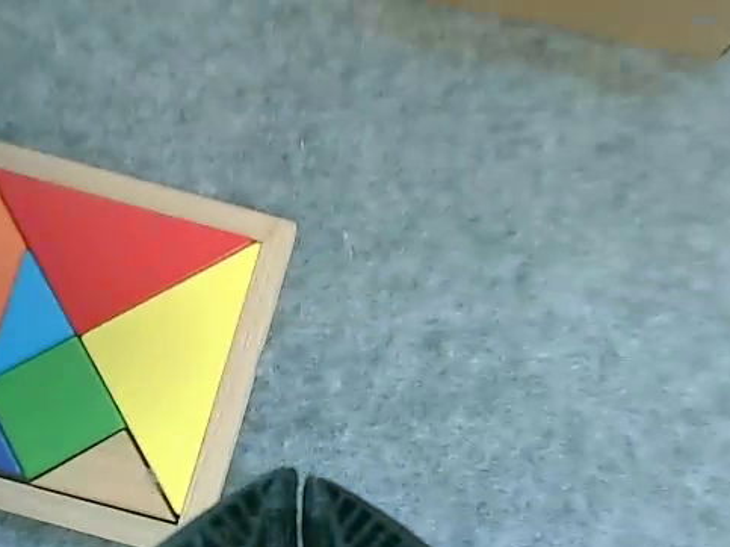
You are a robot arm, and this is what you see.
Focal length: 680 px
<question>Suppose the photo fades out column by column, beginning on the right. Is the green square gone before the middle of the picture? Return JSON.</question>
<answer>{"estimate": "no"}</answer>
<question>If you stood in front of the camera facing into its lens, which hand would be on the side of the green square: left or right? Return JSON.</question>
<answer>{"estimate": "right"}</answer>
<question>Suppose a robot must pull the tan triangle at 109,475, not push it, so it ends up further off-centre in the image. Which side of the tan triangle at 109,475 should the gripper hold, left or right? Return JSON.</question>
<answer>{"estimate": "left"}</answer>
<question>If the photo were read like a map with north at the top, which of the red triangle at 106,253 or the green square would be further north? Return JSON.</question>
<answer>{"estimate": "the red triangle"}</answer>
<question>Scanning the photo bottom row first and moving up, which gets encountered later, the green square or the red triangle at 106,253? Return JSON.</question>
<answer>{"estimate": "the red triangle"}</answer>
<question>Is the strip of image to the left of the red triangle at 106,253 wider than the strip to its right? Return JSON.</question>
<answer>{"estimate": "no"}</answer>
